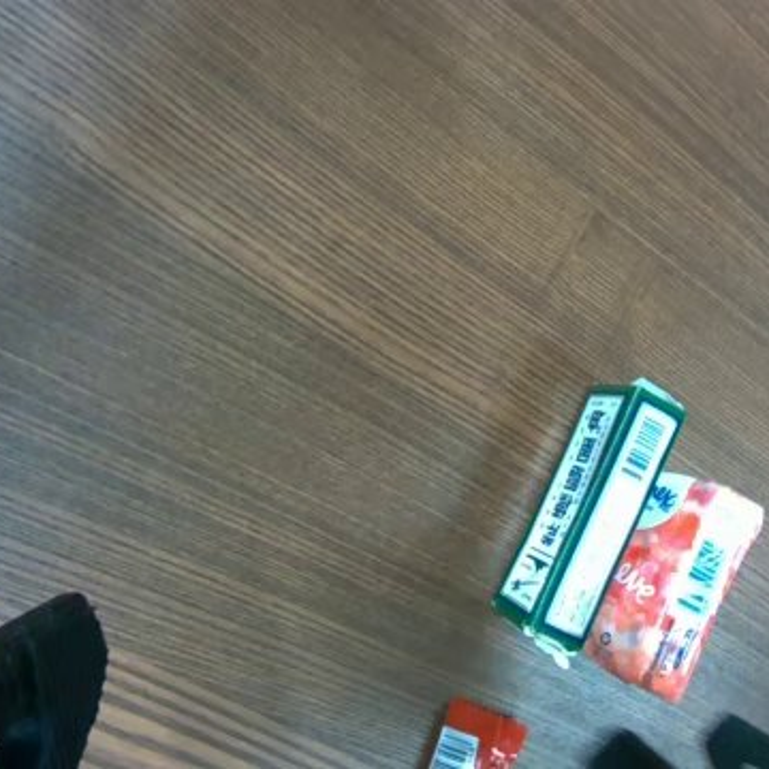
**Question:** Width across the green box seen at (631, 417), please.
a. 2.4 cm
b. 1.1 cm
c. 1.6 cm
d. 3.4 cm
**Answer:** d

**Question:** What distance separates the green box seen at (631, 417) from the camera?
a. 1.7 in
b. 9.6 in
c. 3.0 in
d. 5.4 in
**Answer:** b

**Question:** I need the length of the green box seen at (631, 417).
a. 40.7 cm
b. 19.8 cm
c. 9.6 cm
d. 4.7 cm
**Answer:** c

